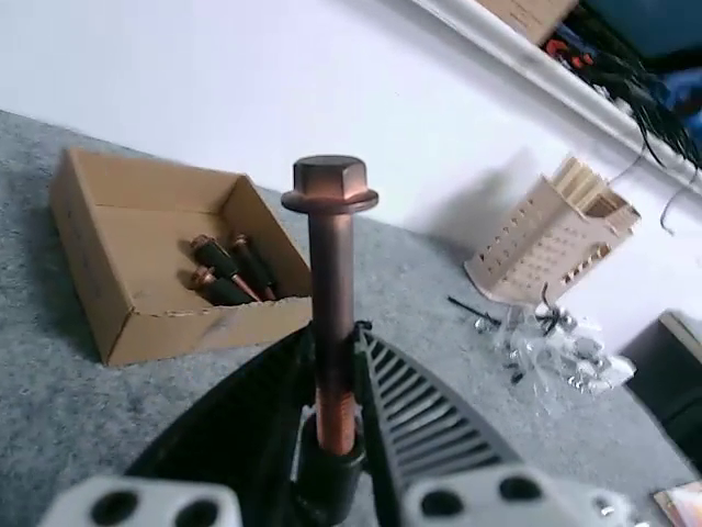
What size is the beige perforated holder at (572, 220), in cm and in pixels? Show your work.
Real size ~ 20.1 cm
Edges: (498, 300), (606, 184)
Size in pixels = sqrt((606 - 498)**2 + (300 - 184)**2) = 158 px
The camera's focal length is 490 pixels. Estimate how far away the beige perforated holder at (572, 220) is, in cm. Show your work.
Distance = focal length * real size / size in pixels = 490 * 20.1 / 158 = 62.3 cm
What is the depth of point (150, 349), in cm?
29.6
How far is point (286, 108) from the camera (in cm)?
49.9
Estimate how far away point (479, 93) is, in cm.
56.5
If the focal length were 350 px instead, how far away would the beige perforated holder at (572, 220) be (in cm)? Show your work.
Distance = focal length * real size / size in pixels = 350 * 20.1 / 158 = 44.5 cm
